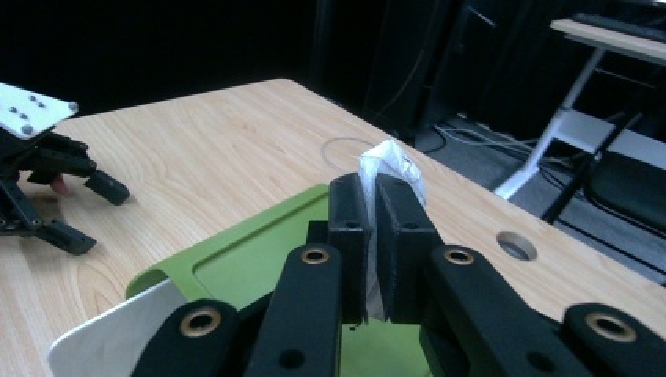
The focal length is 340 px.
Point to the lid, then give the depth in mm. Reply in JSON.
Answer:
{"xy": [253, 253], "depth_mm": 190}

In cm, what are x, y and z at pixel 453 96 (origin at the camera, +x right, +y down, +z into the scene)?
(68.6, -51.9, 193.4)

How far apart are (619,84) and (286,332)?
2085mm

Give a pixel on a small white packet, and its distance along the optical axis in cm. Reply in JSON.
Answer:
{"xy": [391, 162], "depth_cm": 11.5}

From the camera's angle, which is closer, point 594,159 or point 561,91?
point 594,159

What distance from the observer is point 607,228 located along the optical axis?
1.540 m

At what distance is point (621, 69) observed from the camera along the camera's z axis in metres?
1.529

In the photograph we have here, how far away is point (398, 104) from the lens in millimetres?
1687

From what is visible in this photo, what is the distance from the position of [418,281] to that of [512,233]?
42.8cm

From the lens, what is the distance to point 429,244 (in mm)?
76

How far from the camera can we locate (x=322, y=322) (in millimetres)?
53

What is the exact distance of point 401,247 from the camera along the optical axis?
0.251 feet

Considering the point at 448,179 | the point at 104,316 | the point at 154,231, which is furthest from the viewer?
the point at 448,179

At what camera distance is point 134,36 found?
1180 millimetres

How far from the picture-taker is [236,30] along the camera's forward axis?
4.750 ft

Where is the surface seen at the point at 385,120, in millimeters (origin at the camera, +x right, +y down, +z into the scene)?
(277, -352, 1773)

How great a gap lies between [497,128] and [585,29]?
106.0 centimetres

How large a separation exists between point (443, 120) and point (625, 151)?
0.917m

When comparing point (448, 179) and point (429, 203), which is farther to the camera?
point (448, 179)
